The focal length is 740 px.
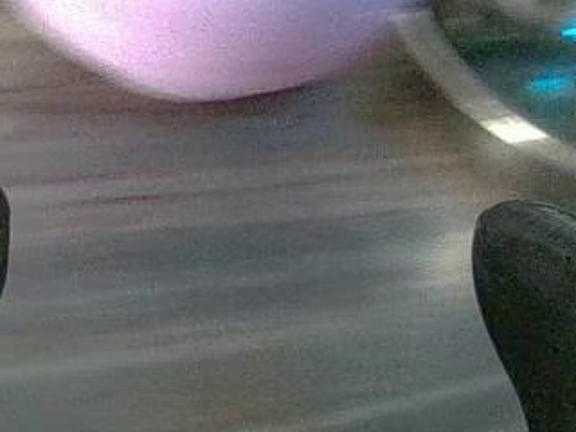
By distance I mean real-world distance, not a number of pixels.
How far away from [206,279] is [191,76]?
0.171 feet

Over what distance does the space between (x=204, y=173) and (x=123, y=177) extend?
0.022 meters

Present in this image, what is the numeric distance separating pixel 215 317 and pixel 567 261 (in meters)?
0.091

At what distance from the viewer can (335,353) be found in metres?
0.162

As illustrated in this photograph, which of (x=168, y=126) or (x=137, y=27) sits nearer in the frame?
(x=137, y=27)

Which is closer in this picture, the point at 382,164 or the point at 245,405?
the point at 245,405

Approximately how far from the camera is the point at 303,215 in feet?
0.631

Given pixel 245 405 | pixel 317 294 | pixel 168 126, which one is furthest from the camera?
pixel 168 126

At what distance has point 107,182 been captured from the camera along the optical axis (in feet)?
0.607

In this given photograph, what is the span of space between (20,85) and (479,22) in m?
0.157

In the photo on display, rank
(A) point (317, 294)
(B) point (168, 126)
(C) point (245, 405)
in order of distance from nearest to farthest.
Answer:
(C) point (245, 405), (A) point (317, 294), (B) point (168, 126)

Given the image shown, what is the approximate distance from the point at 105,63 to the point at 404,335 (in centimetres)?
10.1

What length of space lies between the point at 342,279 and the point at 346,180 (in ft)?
0.121

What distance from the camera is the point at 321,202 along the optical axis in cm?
19.7

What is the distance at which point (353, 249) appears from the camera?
187 mm

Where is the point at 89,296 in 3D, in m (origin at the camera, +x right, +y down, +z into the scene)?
(-0.043, 0.018, 0.158)

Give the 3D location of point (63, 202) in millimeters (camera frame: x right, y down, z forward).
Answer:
(-55, -3, 177)

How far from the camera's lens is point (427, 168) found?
0.712ft

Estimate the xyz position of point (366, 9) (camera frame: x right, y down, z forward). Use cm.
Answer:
(1.8, -4.9, 17.7)

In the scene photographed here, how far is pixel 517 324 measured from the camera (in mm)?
95

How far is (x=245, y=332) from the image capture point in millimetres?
161

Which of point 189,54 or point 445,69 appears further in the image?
point 445,69

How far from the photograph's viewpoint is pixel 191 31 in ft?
0.549
